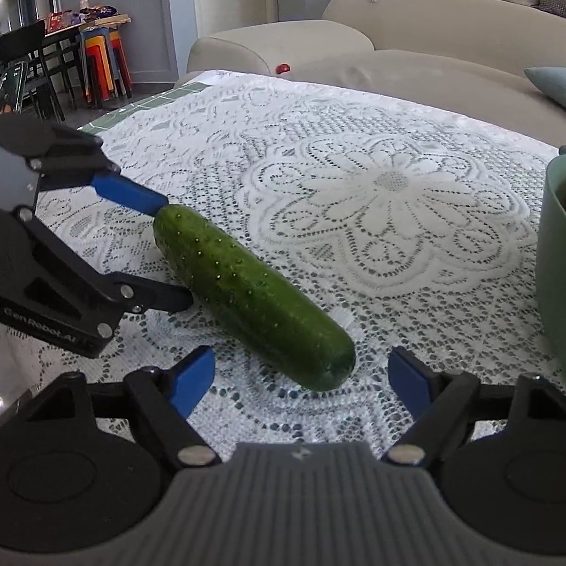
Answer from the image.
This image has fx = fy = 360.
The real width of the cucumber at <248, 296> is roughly 4 centimeters.
